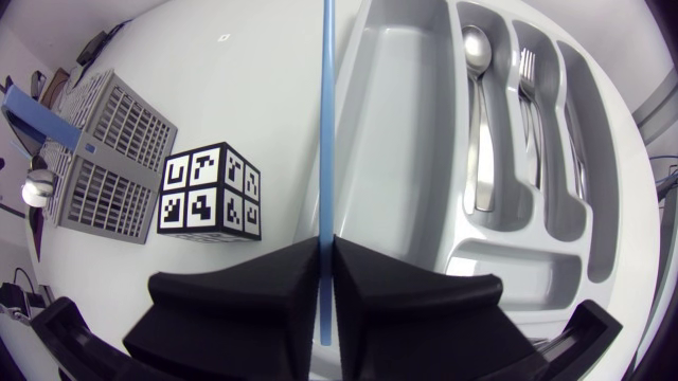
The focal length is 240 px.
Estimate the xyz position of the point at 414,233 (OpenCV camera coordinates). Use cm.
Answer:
(6.1, 4.0, 16.3)

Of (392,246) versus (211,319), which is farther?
(392,246)

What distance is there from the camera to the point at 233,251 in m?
0.18

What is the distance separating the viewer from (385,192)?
0.589ft

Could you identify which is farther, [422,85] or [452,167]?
[422,85]

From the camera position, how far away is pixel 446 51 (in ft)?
0.57

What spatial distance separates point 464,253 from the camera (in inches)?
5.57

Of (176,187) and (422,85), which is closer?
(176,187)

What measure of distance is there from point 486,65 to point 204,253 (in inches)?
13.00

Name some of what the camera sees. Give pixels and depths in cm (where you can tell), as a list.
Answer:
- spoon [479, 116]: 17.9 cm
- fork [534, 116]
- thin blue stick [325, 126]: 9.0 cm

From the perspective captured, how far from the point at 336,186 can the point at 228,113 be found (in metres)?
0.15

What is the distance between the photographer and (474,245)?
0.412 ft

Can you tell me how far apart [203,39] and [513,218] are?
449mm

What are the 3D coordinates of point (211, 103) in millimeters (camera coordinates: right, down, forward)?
(-136, -87, 245)

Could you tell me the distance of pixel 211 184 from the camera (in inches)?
5.52

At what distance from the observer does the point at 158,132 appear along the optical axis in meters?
0.21

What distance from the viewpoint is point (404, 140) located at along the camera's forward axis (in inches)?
7.49

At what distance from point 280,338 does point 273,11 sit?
38.5 cm
